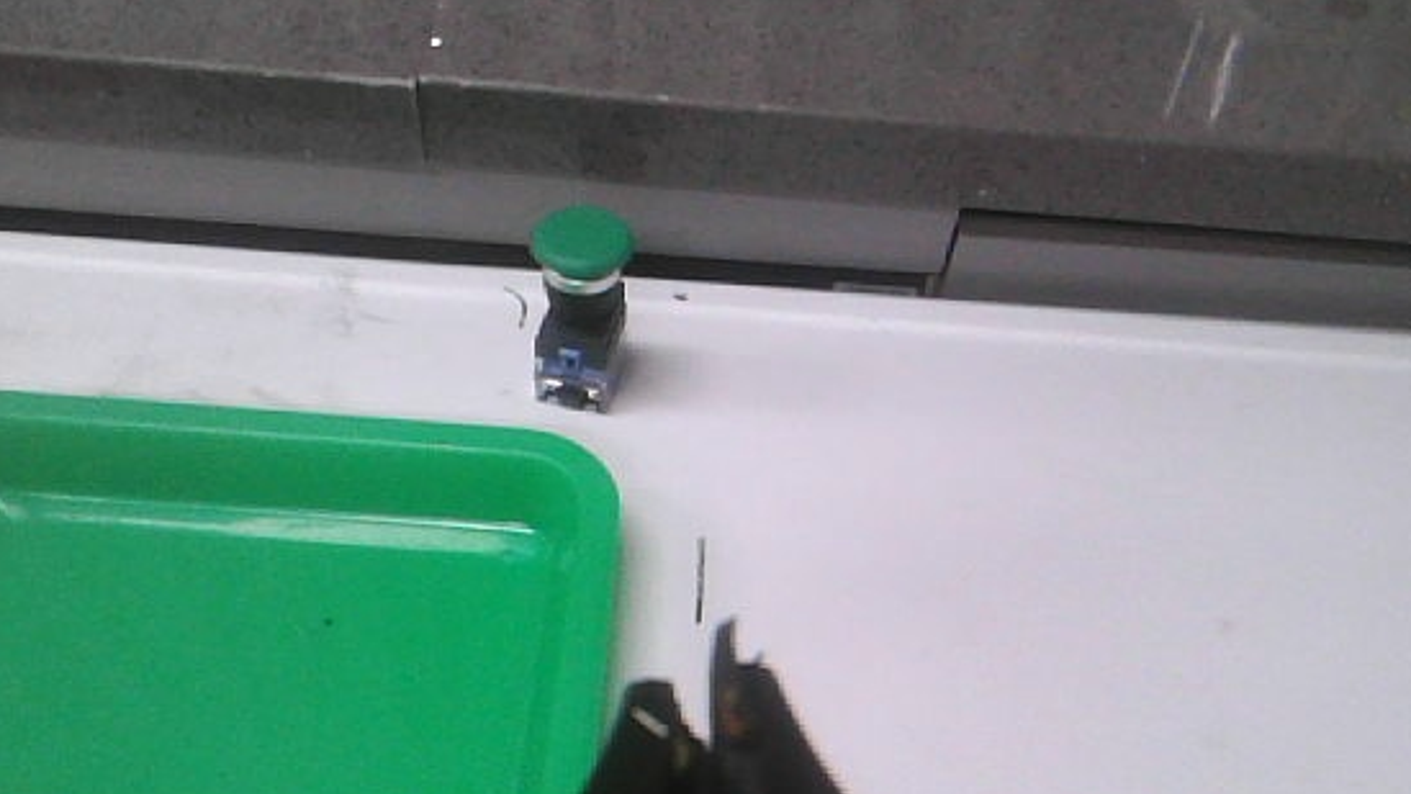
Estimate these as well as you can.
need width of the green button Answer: around 3.6cm
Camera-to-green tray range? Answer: around 40.6cm
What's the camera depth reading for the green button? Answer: around 46.3cm
